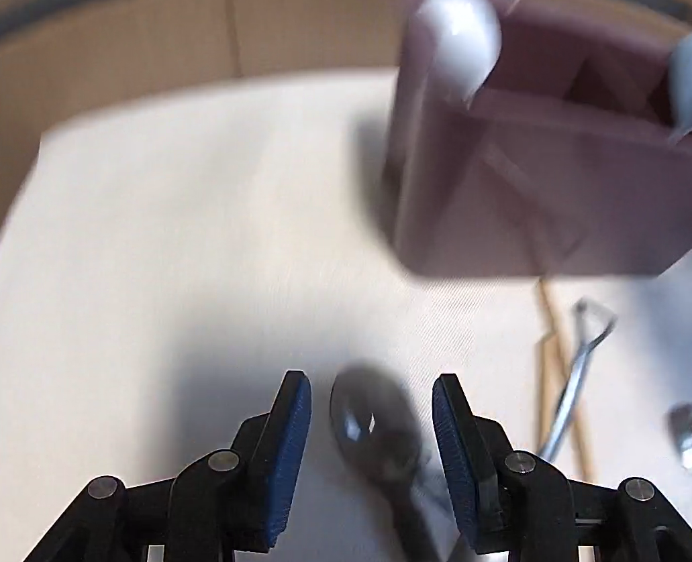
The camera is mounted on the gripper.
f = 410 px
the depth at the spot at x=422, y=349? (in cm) About 17.2 cm.
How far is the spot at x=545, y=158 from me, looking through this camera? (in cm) About 10.5 cm.
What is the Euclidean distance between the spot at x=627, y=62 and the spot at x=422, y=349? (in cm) About 16.6 cm.
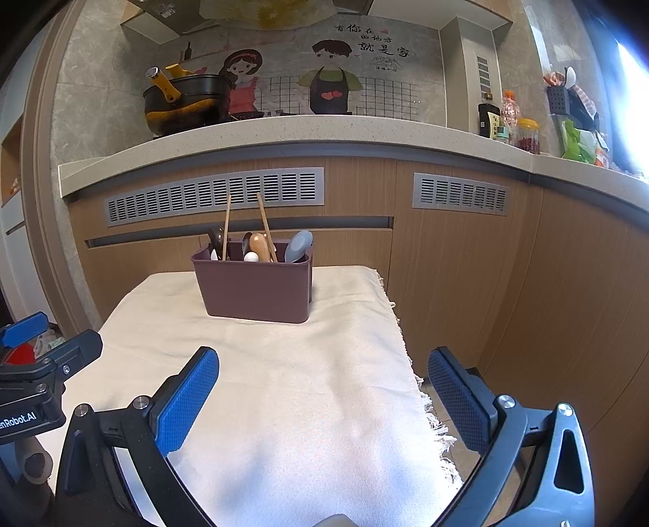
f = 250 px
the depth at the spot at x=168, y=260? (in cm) About 53.8 cm.
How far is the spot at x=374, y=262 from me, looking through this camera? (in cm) About 56.1 cm.
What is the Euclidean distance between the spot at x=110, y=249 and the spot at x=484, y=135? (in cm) About 129.1 cm.
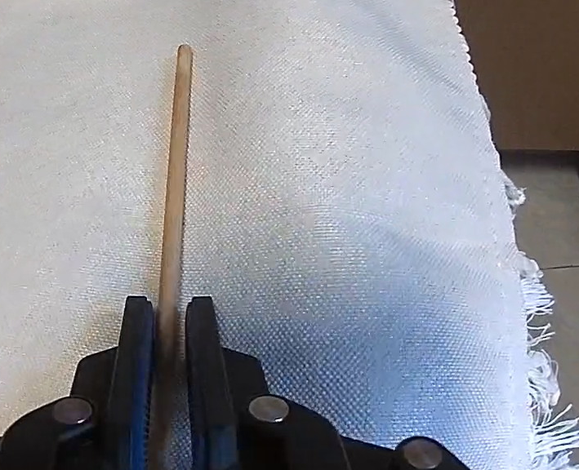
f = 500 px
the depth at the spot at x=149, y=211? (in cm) About 14.1 cm.
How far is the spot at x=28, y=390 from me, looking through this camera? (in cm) About 11.5 cm.
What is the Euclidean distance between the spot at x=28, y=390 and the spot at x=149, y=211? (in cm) About 6.1 cm.
